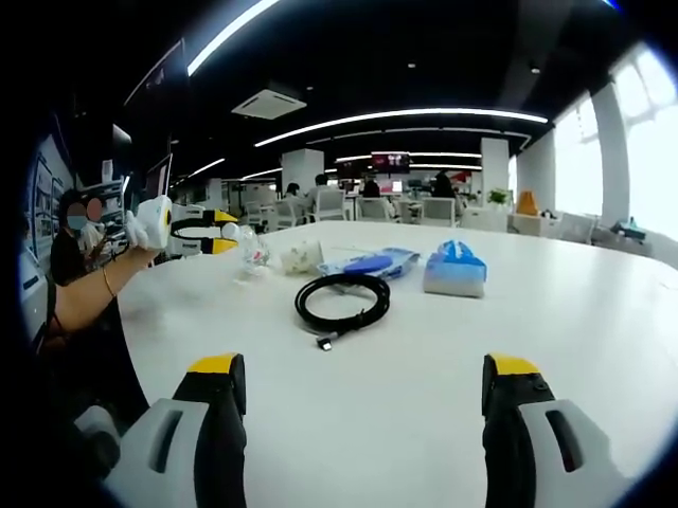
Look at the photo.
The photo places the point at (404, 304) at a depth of 0.32 m.
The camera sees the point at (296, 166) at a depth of 4.45 m.
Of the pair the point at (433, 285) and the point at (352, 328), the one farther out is the point at (433, 285).
